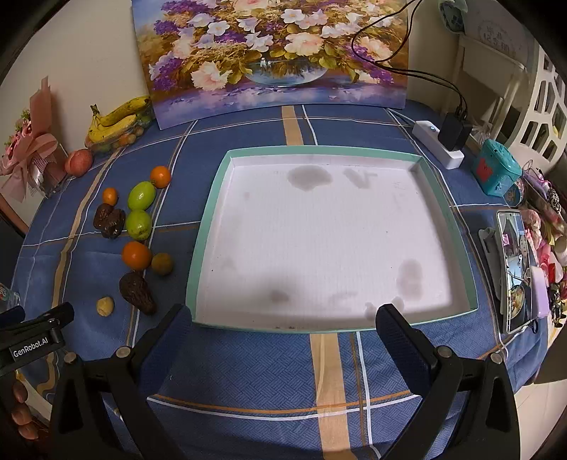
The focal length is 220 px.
- range the tablecloth at x=248, y=368 to the tray at x=447, y=226: 274 millimetres
- the tablecloth at x=248, y=368 distance from viewpoint: 171 millimetres
- distance camera to the tray at x=447, y=226: 214 millimetres
- the spot at x=330, y=295 distance from viewpoint: 201 millimetres
- estimated 3D distance, the spot at x=272, y=118 to the spot at x=357, y=212: 256 millimetres
- camera depth of the spot at x=357, y=212: 246 millimetres
- further back: the spot at x=135, y=312 or the spot at x=381, y=74: The spot at x=381, y=74
- the spot at x=117, y=231 range from camera: 251 millimetres
